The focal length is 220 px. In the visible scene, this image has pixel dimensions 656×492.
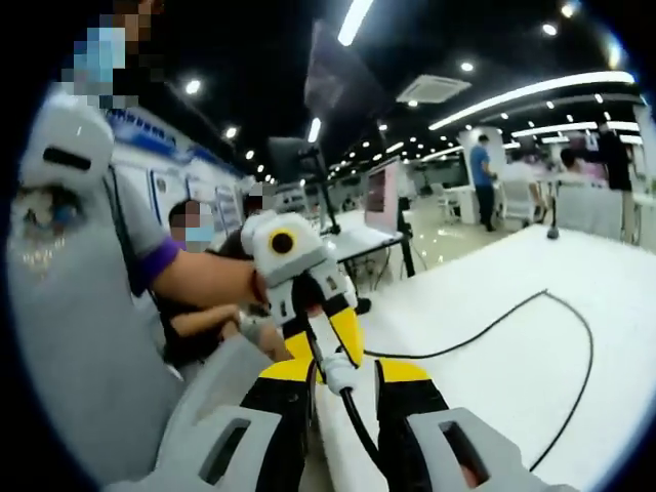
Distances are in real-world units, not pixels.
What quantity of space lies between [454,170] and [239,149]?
16.737ft

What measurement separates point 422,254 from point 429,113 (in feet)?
10.640

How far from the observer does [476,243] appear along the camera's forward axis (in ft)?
9.147

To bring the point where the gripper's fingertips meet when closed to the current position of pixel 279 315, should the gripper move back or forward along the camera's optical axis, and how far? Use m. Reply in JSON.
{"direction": "forward", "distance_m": 0.075}

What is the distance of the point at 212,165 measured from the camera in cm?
262.5

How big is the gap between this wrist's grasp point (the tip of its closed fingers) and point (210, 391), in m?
0.216

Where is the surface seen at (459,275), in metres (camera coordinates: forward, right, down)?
(0.599, 0.380, 0.062)

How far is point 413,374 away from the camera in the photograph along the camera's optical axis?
83 millimetres

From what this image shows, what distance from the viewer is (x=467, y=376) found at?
0.262 meters

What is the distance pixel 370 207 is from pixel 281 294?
72.9cm

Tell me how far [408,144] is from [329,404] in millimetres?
5855

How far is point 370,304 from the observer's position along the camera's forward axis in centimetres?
58.0

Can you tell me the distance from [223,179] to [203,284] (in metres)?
3.345

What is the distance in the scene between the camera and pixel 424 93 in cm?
231.6

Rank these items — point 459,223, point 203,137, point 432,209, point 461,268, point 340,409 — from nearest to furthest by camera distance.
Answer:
point 340,409 → point 461,268 → point 203,137 → point 459,223 → point 432,209

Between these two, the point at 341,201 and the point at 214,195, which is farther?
the point at 341,201

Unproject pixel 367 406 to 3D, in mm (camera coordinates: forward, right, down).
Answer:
(280, 47, 237)

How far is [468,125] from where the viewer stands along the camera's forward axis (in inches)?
160.41

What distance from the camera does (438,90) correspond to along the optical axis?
221.0 cm

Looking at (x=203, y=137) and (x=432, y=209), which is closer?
(x=203, y=137)

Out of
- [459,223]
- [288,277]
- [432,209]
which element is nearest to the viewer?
[288,277]

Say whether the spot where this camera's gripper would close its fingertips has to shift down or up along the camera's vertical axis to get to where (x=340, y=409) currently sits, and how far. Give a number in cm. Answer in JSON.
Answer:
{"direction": "down", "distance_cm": 18.7}

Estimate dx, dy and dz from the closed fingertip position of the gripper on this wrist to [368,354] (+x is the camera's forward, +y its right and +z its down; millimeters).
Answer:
(279, 59, 138)

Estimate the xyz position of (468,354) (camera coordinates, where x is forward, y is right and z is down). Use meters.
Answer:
(0.307, 0.234, 0.176)

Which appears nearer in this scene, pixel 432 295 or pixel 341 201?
pixel 432 295

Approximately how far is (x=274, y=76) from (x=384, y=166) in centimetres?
219.9

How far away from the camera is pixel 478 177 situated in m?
2.881
